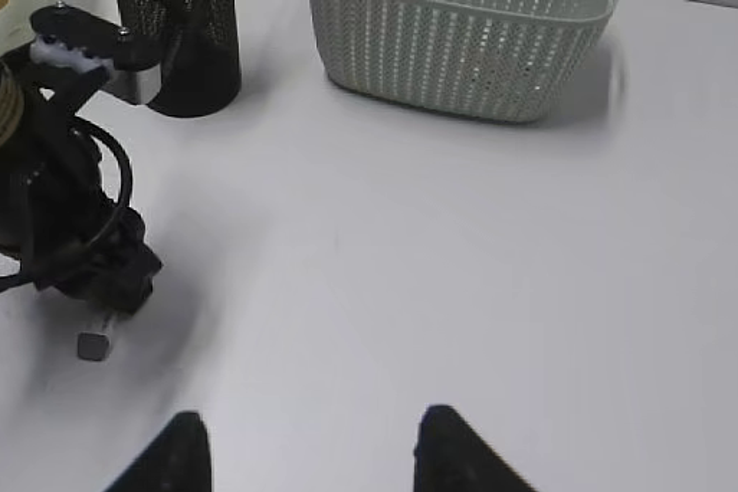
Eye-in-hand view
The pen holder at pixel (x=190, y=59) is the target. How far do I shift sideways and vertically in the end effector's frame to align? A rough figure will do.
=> You'd move 7 cm to the left and 4 cm up.
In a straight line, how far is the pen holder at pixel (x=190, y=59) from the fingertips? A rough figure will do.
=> My estimate: 40 cm.
